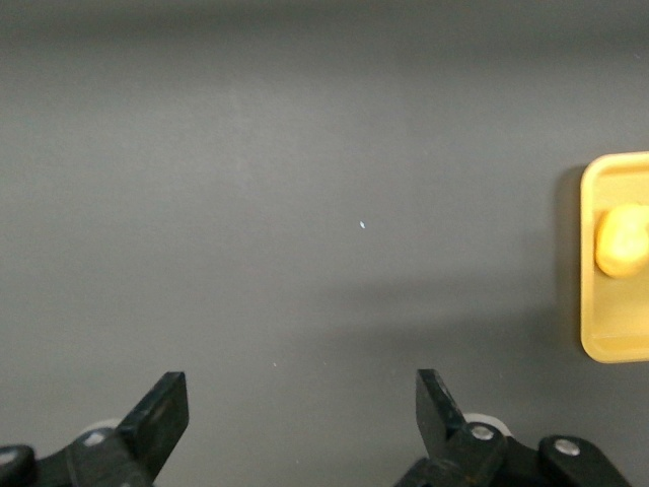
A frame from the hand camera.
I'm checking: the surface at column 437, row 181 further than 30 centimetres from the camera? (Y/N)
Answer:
Y.
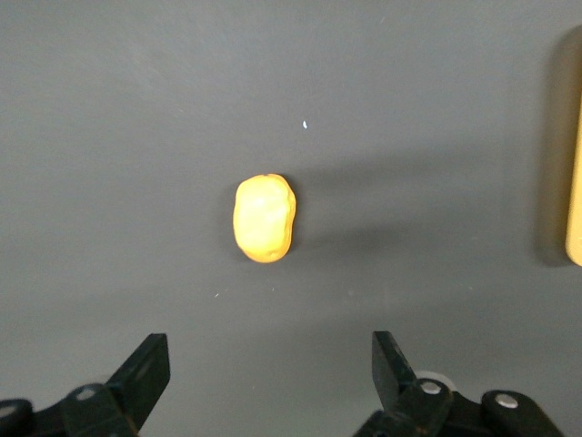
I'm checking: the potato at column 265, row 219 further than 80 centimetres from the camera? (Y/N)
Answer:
N.
